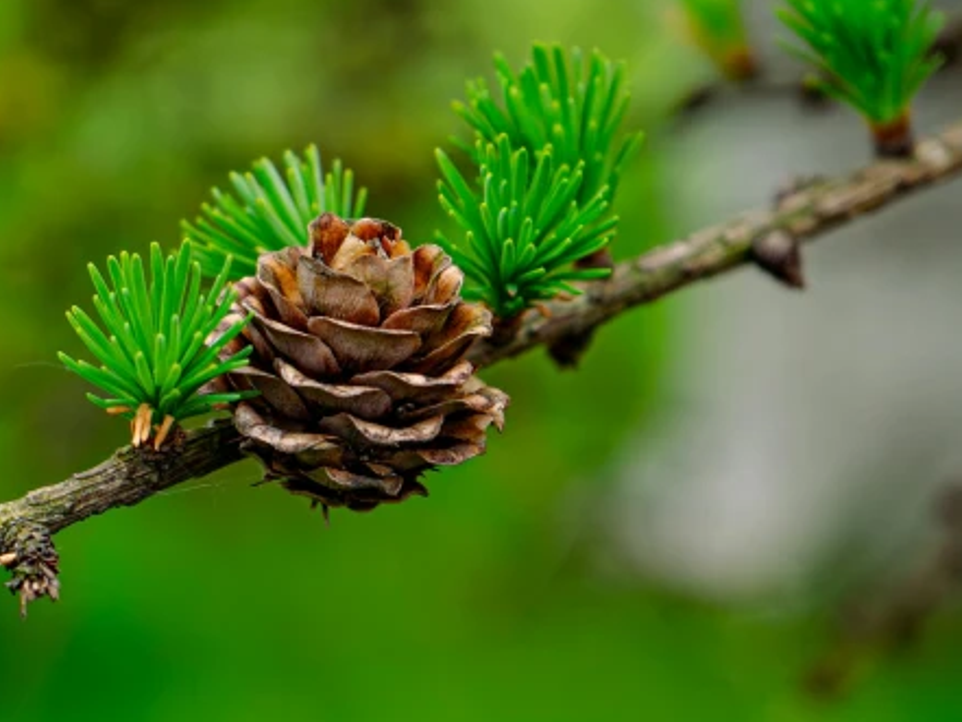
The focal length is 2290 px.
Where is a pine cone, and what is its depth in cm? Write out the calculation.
Position in the image: (361, 365)
Edges: (341, 219), (378, 504)
Size in pixels = √((378 − 341)² + (504 − 219)²) = 287 px
True size ≈ 2.8 cm
Depth = focal length × true size / size in pixels = 2290 × 2.8 / 287 = 22.3 cm
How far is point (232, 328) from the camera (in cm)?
22.6
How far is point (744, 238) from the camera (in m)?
0.258
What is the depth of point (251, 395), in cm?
22.5
